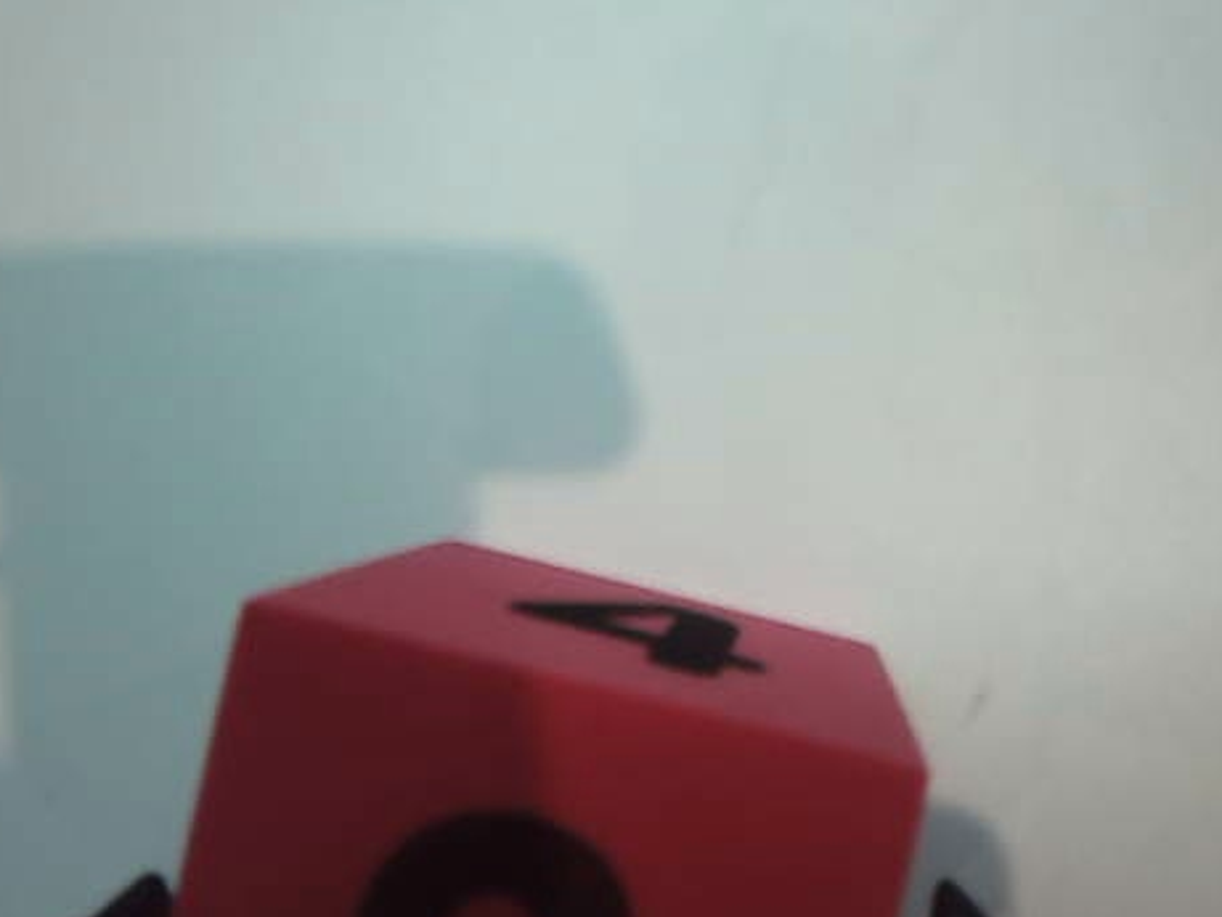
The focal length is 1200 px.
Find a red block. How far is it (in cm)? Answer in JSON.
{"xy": [536, 817], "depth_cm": 8.4}
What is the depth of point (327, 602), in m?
0.092
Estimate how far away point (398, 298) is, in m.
0.138
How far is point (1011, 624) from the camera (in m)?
0.131
